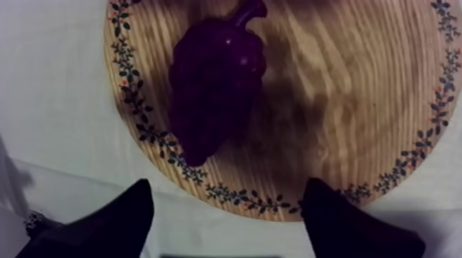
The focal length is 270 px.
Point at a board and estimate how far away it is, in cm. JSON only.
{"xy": [343, 103], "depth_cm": 20.2}
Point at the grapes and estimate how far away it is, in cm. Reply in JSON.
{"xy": [216, 89], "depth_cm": 16.5}
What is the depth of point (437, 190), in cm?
22.1
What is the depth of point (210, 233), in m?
0.27
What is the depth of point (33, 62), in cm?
22.9
